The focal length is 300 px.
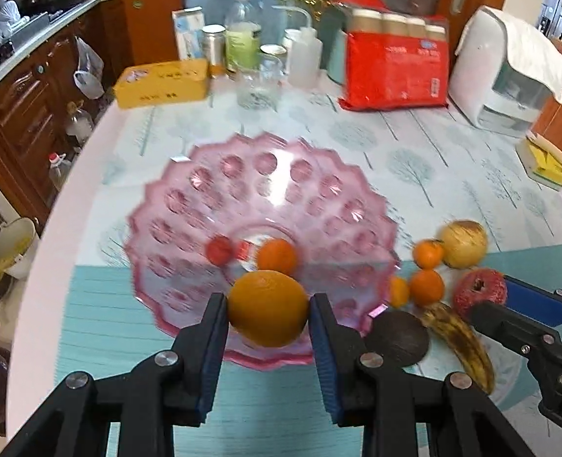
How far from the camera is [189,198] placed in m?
0.35

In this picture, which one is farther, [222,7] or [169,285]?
[222,7]

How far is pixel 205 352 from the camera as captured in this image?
8.4 cm

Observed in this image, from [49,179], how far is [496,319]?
1.62m

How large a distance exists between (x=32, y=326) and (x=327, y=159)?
1.395 feet

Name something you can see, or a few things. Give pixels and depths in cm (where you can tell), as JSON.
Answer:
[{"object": "pink glass dish", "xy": [186, 208]}, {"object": "small red fruit", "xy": [220, 250], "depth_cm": 31.8}]

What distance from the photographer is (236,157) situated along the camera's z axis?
0.37m

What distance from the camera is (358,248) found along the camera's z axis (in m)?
0.33

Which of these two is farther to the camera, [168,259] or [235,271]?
[235,271]

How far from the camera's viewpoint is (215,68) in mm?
574

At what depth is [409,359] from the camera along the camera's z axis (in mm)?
252

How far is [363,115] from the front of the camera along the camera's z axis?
550mm

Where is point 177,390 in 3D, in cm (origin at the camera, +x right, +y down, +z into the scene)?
(-2.7, 4.4, 7.0)

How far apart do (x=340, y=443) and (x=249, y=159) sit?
0.34 metres

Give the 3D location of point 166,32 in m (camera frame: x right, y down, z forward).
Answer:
(-0.256, -0.450, 0.550)

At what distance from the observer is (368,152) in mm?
483

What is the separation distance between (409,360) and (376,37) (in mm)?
514
